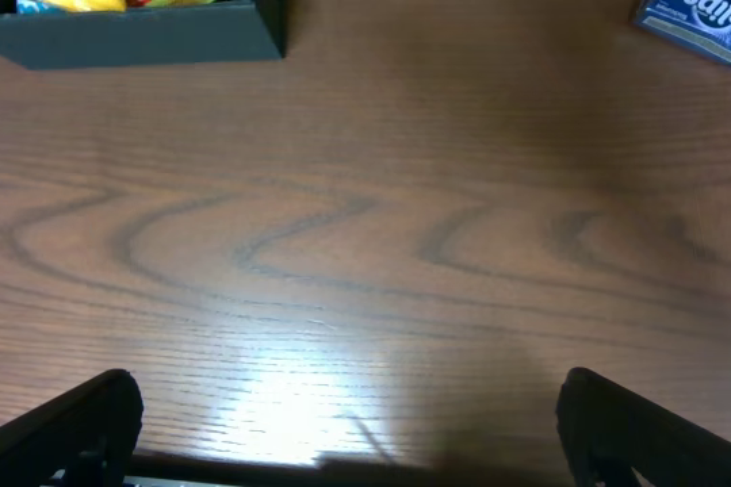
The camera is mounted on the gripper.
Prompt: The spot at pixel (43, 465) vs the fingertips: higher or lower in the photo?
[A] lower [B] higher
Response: [A] lower

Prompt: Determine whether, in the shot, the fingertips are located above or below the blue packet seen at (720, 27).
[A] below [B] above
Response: [A] below

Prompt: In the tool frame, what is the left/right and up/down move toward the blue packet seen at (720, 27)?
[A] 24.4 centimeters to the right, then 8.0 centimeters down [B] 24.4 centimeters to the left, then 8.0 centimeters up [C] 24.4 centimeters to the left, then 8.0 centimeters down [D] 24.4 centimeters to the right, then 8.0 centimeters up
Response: [D] 24.4 centimeters to the right, then 8.0 centimeters up

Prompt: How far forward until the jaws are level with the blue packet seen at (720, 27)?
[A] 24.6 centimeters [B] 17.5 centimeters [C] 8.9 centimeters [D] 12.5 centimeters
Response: [A] 24.6 centimeters

